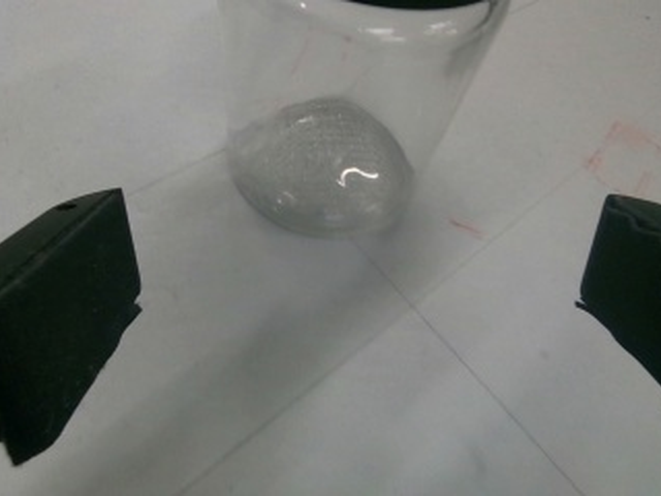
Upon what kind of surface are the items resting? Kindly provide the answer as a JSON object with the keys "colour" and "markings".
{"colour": "white or pale grey", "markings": ["thin straight lines", "faint reddish marks"]}
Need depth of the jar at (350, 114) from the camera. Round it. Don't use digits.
Nineteen centimetres
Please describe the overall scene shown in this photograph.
A clear, transparent container with a dark area at its top edge stands on a pale surface marked with thin straight lines and faint reddish marks. Two dark gripper fingers extend into view from the left and right sides. The container appears to be empty, and the lighting is rather dim.
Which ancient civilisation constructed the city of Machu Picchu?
Machu Picchu was constructed by the Inca civilisation.
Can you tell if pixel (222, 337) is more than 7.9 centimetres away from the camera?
Yes
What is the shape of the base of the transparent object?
Round
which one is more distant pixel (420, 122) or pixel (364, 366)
Pixel (420, 122)
